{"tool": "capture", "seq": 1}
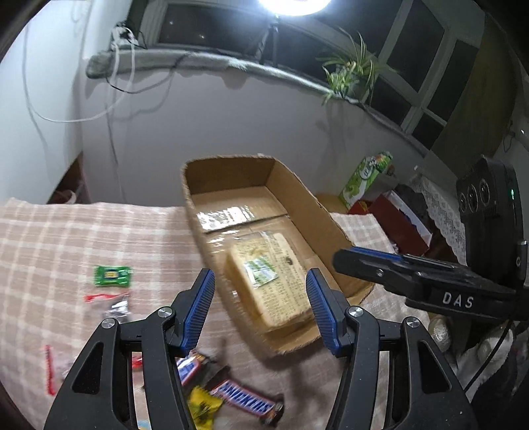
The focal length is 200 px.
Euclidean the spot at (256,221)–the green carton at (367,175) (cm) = 68.7
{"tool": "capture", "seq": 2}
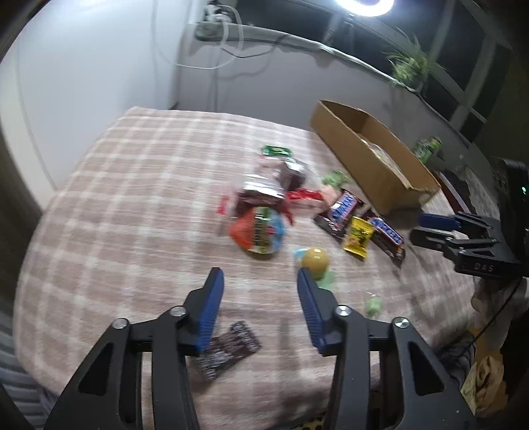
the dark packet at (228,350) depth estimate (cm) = 11.7
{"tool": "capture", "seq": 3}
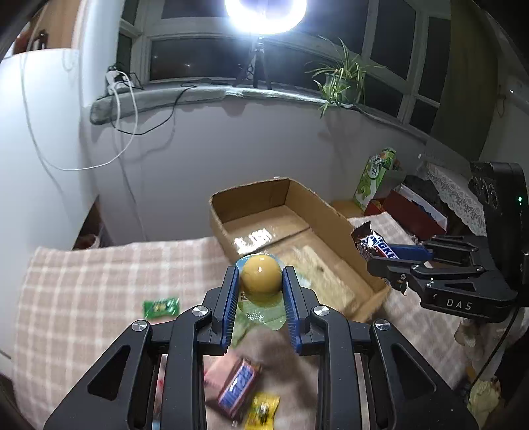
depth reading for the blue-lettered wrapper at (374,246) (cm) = 17.3
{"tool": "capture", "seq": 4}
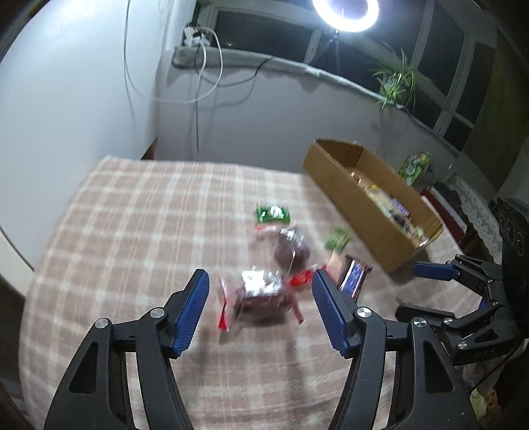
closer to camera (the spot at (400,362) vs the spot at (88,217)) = spot at (400,362)
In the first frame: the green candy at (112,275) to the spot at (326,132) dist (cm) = 73.4
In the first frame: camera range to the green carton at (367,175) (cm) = 77.3
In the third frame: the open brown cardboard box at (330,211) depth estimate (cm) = 31.2
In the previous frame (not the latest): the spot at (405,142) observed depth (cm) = 78.8
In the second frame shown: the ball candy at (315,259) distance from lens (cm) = 17.0
